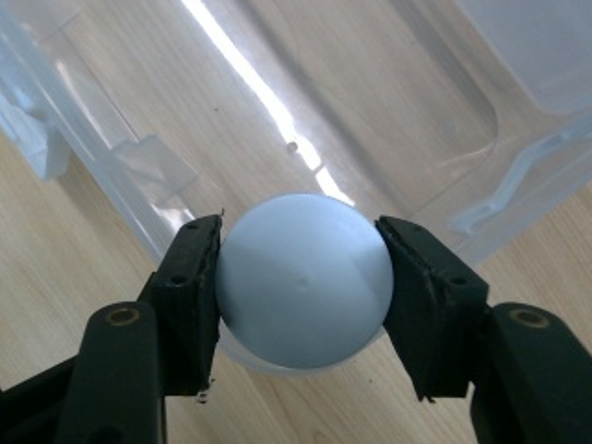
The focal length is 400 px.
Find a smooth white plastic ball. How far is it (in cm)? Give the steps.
Location: (302, 278)
Opposite edges: (217, 281), (393, 281)
Size in pixels = 393 - 217 = 176 px
Real size ≈ 3.7 cm
Distance = focal length × real size / size in pixels = 400 × 3.7 / 176 = 8.4 cm
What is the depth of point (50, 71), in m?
0.235
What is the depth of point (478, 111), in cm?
23.0
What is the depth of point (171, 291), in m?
0.071
